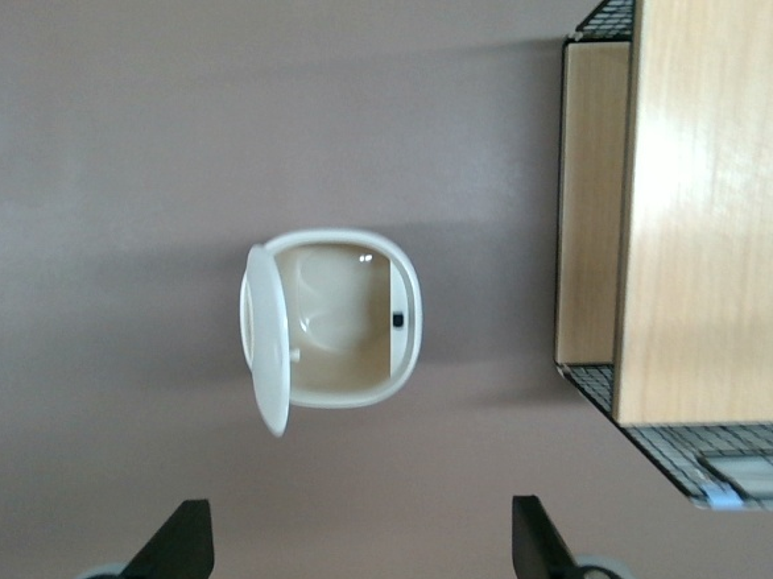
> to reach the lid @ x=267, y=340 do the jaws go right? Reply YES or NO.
NO
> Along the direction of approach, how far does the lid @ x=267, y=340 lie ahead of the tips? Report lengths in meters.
0.183 meters
